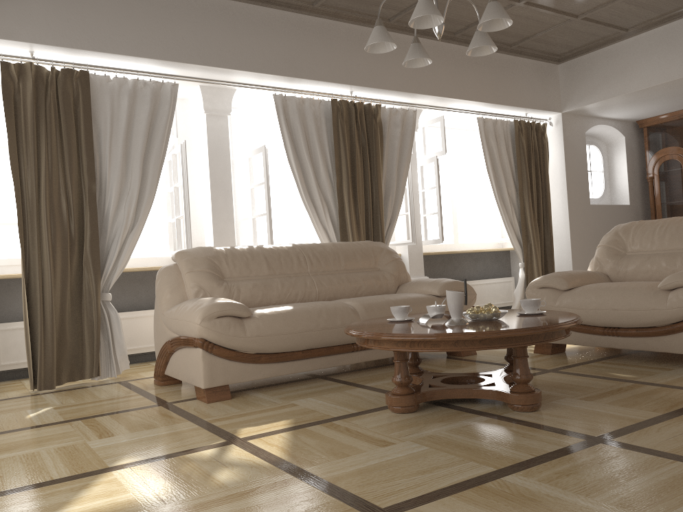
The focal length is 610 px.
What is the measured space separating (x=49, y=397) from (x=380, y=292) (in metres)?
2.34

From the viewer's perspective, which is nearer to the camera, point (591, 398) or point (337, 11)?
point (591, 398)

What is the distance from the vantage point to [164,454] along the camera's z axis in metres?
2.40

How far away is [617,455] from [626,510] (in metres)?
0.47

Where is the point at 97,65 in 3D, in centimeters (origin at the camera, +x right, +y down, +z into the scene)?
(-173, -135, 433)

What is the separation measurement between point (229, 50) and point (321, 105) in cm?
100

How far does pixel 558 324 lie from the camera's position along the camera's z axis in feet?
8.67

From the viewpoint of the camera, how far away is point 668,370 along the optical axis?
11.2 ft

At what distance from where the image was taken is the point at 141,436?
2701 millimetres

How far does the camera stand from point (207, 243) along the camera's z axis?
5.32m

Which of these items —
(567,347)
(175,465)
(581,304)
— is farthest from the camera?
(567,347)

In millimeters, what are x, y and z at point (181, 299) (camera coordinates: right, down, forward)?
(-1021, 279, 3890)

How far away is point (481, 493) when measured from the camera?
5.90ft

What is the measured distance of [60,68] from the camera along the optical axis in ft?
14.8

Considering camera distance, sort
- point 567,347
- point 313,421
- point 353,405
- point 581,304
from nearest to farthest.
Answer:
point 313,421 < point 353,405 < point 581,304 < point 567,347

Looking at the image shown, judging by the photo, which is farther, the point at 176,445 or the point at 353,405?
the point at 353,405

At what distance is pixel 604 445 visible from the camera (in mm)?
2171

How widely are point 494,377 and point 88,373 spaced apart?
2810 mm

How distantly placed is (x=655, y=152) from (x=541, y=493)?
694 cm

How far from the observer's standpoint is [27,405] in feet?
11.8

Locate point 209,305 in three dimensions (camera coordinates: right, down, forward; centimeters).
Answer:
(-73, 27, 338)

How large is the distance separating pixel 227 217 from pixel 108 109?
1322mm
